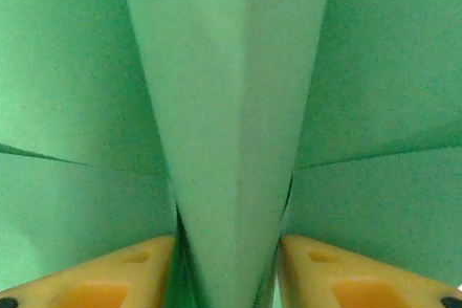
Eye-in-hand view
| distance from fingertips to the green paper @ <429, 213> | 4.3 cm |
